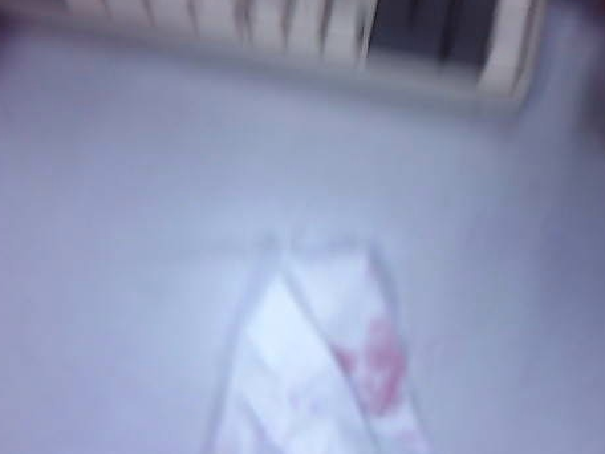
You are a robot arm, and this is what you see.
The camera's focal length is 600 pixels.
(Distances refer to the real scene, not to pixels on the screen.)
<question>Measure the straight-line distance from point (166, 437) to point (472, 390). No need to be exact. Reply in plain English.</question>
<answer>About 15 cm, straight-line.</answer>
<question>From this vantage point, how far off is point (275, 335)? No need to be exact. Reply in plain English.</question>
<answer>Somewhere near 30 cm.</answer>
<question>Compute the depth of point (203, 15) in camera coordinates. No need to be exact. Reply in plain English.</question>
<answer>Around 32 cm.</answer>
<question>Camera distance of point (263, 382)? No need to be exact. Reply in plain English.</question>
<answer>Roughly 29 cm.</answer>
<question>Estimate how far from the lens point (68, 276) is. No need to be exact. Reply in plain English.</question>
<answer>I'd say 32 cm.</answer>
